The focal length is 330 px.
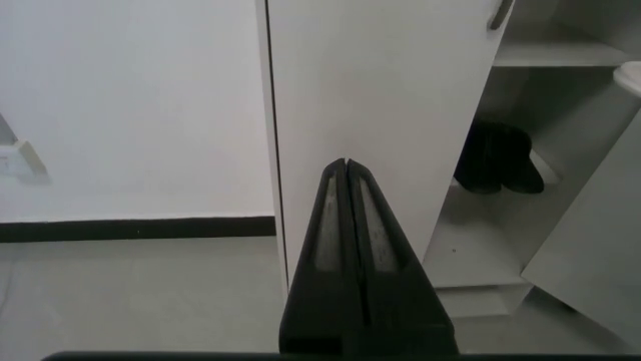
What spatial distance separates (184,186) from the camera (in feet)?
2.597

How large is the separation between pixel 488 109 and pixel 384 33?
0.494 metres

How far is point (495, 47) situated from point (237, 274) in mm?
725

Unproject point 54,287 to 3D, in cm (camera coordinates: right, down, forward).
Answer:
(-64.9, 25.2, 80.0)

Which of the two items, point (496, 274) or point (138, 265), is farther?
point (138, 265)

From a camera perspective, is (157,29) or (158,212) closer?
(157,29)

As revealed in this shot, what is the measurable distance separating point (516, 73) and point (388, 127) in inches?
17.41

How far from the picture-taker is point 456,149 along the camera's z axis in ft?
1.432

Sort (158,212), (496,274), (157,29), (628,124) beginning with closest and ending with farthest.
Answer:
(628,124), (157,29), (496,274), (158,212)

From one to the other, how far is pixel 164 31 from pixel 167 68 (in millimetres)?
66

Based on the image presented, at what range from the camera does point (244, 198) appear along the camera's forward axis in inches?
32.59

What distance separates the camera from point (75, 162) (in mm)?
730

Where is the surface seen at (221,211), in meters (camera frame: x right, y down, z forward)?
(-0.251, 0.069, 0.848)

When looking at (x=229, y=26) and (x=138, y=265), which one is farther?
(x=138, y=265)

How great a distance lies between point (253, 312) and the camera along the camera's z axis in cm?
76.6

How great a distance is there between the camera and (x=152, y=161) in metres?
0.741

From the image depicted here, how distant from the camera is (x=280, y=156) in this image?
0.409m

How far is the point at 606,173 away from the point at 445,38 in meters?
0.353

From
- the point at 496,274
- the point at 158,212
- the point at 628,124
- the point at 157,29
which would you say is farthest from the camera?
the point at 158,212

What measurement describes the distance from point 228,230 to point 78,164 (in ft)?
1.223

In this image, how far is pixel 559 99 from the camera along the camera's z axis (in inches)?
22.93

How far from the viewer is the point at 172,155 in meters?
0.735

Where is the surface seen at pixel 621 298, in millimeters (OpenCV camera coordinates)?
(519, 195, 557)
